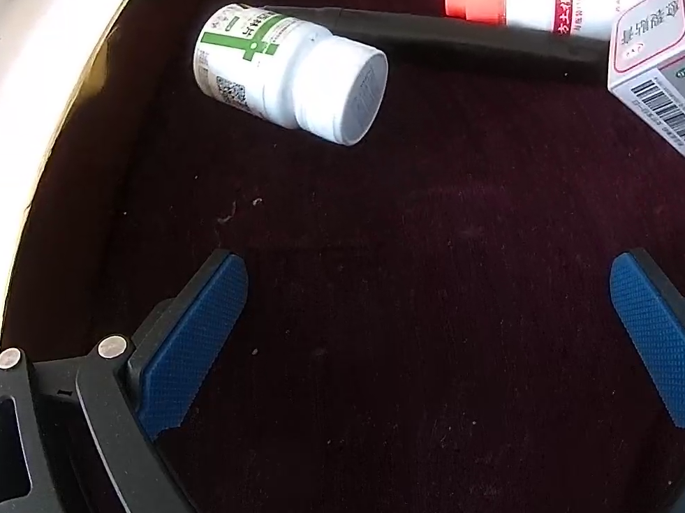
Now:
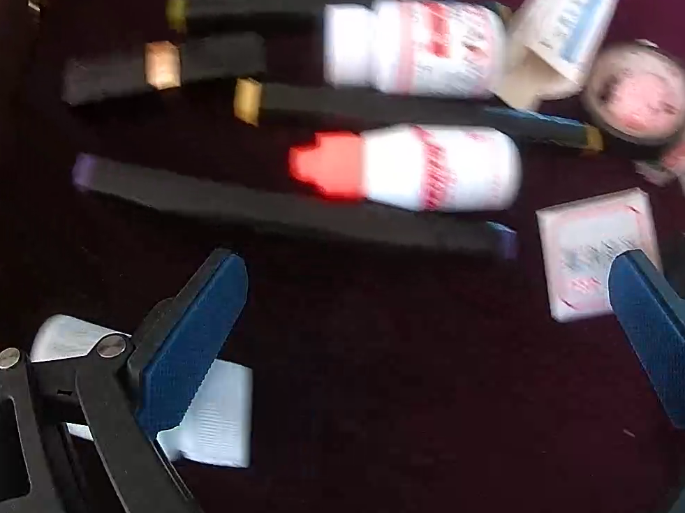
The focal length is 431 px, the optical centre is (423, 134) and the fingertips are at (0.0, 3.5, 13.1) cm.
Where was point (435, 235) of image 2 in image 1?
[568, 49]
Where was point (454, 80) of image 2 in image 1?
out of view
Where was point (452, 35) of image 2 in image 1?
out of view
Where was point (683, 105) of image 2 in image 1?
out of view
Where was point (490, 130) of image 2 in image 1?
out of view
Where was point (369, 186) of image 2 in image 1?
[507, 13]
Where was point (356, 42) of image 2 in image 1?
out of view
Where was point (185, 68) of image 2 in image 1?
out of view
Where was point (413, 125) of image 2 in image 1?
out of view
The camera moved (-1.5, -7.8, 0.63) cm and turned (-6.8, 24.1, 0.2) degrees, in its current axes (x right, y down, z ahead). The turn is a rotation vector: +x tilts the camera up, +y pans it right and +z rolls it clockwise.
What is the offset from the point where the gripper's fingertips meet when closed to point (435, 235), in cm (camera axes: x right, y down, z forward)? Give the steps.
In image 1: (568, 49)
Lens distortion: small
Without the rotation = (568, 49) rotated by (6.8, -24.1, -0.2) degrees = (382, -1)
Disparity in y = -1 - 235 = -236 px
Pixels from centre = -1 - 134 = -135 px
Depth = (focal length * move down - pixels from centre * move ahead) / disparity = (431 * (-7.8) - (-135) * 0.63) / (-236) = (-3361.8 - (-85.05)) / (-236) = -3276.75 / (-236) = 13.9 cm
Right of the camera = (x - centre x) * depth / focal length = (435 - 423) * 13.9 / 431 = 0.4 cm
Down from the camera = (y - centre y) * depth / focal length = (235 - 134) * 13.9 / 431 = 3.3 cm
Offset = (right, down, depth) - fingertips = (0.4, 3.3, 13.9) - (0.0, 3.5, 13.1) = (0.4, -0.2, 0.8) cm
Between the fingers? maybe
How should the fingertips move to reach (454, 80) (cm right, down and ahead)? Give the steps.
In image 1: out of view, so can't triangulate
Estimated depth ~ 15.7 cm
Right of the camera = (x - centre x) * depth / focal length = (454 - 423) * 15.7 / 431 = 1.1 cm
Down from the camera = (y - centre y) * depth / focal length = (80 - 134) * 15.7 / 431 = -2.0 cm
Offset = (right, down, depth) - fingertips = (1.1, -2.0, 15.7) - (0.0, 3.5, 13.1) = (1.1, -5.5, 2.6) cm
Between the fingers? no
